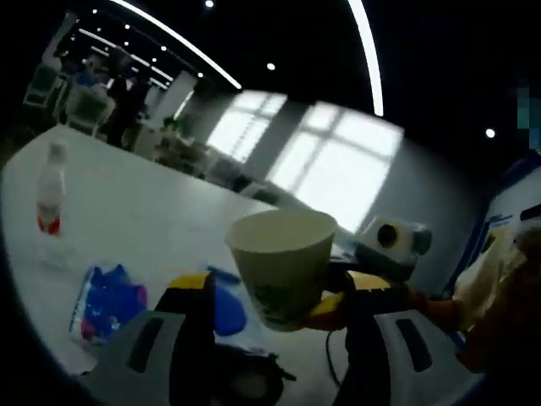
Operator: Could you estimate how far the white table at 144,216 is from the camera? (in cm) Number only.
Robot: 37
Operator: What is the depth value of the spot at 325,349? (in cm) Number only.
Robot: 28
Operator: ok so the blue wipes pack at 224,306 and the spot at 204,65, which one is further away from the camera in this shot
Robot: spot at 204,65
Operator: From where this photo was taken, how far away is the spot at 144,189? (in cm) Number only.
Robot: 49
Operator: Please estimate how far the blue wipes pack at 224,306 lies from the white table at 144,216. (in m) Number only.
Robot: 0.31
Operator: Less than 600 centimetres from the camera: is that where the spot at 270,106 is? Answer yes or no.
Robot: Yes.
